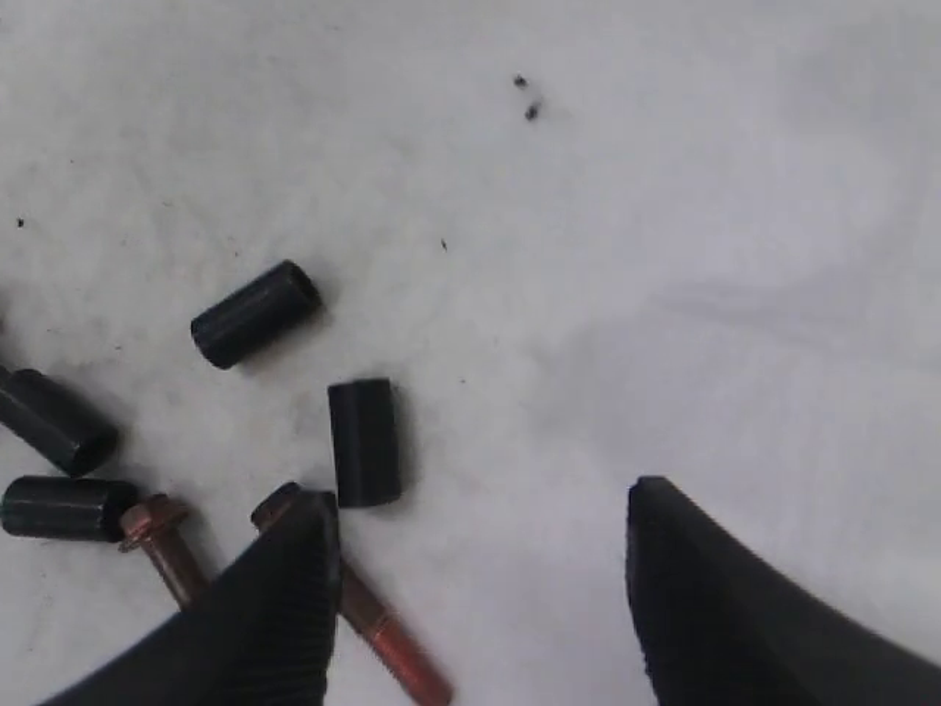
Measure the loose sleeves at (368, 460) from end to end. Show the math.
True size ≈ 3.3 cm
Edge pixels: (361, 380), (372, 506)
Size in the image = √((372 − 361)² + (506 − 380)²) = 126 px
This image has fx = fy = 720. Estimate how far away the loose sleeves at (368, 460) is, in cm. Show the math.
Depth = focal length × true size / size in the image = 720 × 3.3 / 126 = 18.9 cm
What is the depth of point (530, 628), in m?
0.194
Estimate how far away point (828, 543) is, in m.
0.185
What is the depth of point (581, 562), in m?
0.194
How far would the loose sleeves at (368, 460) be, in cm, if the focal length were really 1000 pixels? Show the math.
Depth = focal length × true size / size in the image = 1000 × 3.3 / 126 = 26.2 cm
